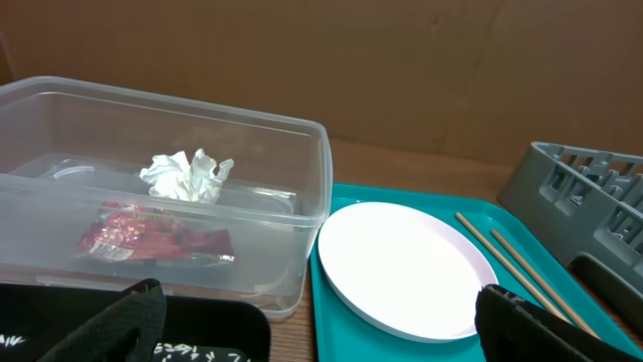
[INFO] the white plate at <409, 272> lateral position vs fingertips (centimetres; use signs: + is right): 9.0
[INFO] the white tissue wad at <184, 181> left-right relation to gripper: left
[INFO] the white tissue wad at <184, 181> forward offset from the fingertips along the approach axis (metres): 0.224
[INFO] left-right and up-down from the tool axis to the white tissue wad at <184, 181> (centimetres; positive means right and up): -13.9, -7.2
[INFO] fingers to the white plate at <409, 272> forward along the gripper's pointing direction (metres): 0.193
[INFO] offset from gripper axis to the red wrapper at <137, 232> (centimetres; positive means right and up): -14.1, -7.1
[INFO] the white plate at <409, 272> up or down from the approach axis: down
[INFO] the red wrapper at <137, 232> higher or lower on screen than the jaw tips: higher
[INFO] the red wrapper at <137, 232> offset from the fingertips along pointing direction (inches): 5.3
